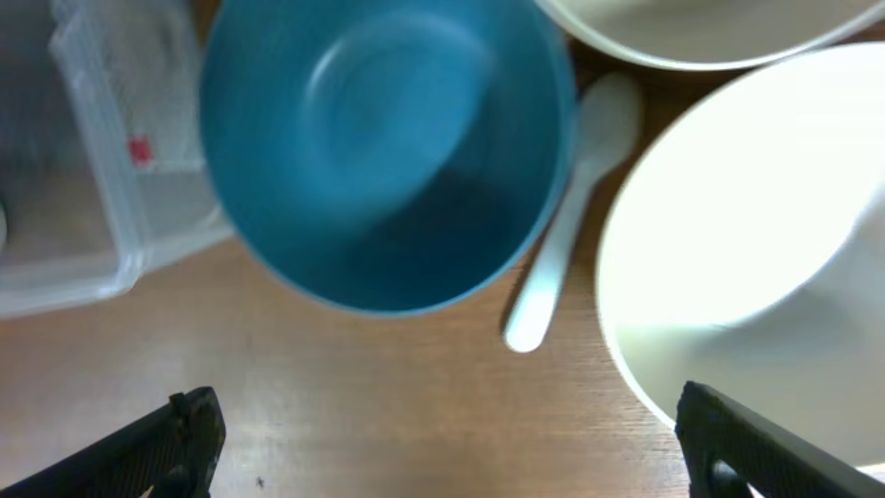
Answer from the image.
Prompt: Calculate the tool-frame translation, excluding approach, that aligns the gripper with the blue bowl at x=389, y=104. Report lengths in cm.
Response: left by 3, then up by 4

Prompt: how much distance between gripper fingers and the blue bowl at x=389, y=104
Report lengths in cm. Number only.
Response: 19

